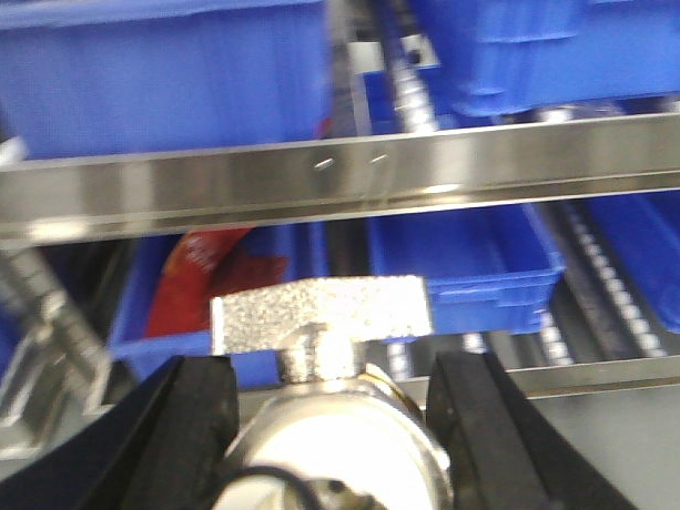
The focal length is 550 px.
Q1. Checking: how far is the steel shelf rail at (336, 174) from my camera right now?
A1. Approx. 57.2 centimeters

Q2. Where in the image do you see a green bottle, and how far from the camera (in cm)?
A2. Not in the image

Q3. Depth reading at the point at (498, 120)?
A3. Approx. 58.7 centimeters

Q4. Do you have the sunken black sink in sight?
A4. No

